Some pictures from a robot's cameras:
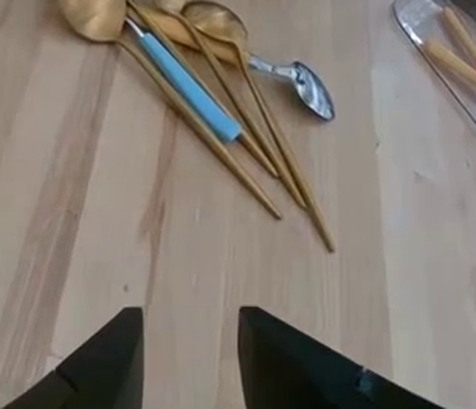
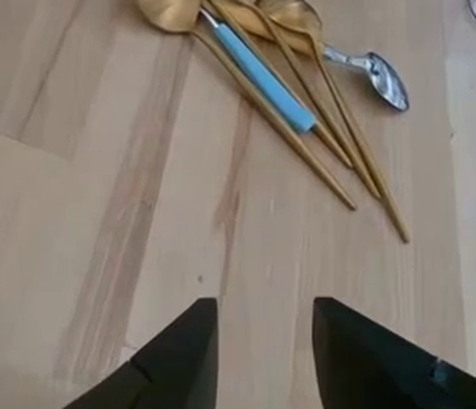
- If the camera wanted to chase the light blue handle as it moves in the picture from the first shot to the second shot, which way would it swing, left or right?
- Right.
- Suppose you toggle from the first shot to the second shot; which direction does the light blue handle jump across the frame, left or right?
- Right.
